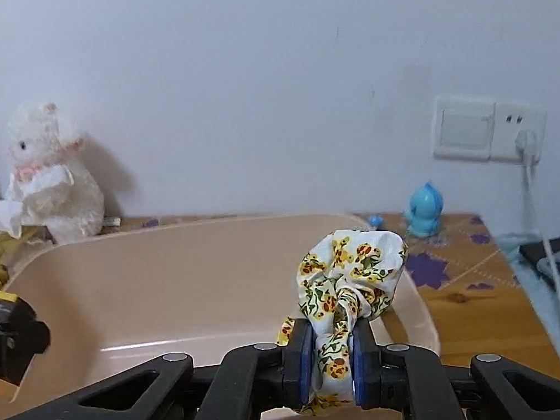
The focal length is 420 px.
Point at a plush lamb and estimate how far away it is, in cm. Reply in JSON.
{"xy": [59, 193], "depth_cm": 45.8}
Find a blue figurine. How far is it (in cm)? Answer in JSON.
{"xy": [425, 203], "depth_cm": 50.4}
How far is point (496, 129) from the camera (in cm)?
52.9
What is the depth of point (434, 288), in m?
0.43
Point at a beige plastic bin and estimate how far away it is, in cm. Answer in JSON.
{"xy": [203, 289], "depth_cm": 33.9}
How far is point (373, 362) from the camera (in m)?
0.10
